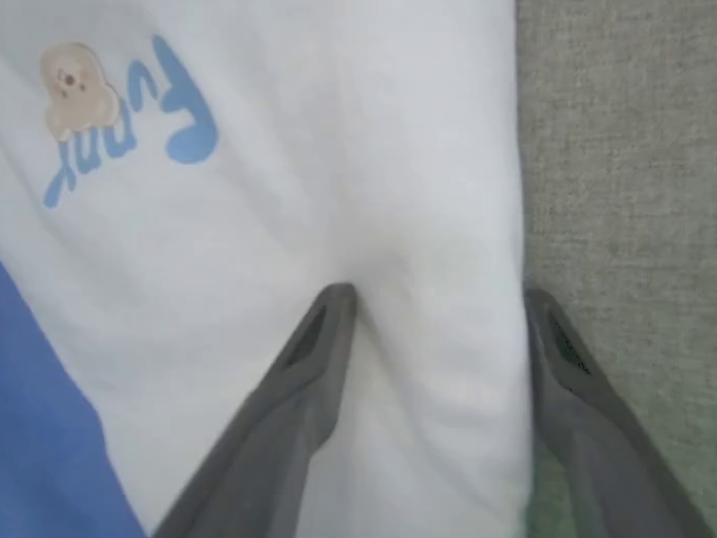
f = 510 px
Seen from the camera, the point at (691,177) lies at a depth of 8.5 cm.
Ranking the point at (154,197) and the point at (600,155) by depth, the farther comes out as the point at (154,197).
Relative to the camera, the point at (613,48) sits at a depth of 9.2 cm.
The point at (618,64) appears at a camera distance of 9.2 cm.
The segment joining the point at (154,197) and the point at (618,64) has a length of 12.2 cm.
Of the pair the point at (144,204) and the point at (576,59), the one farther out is the point at (144,204).
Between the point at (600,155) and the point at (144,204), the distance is 11.9 cm.
